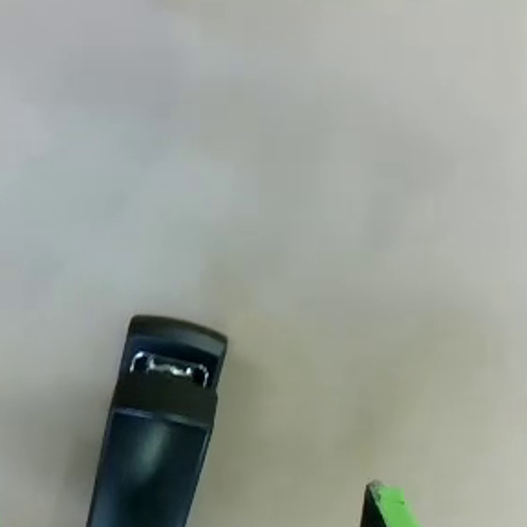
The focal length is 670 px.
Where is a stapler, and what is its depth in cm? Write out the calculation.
Location: (149, 493)
Edge pixels: (95, 480), (190, 503)
Apparent span = sqrt((190 - 95)^2 + (503 - 480)^2) = 98 px
Real span: about 2.6 cm
Distance from the camera = focal length * real span / apparent span = 670 * 2.6 / 98 = 17.8 cm
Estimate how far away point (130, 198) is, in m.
0.212
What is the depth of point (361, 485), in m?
0.227
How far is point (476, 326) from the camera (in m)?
0.214
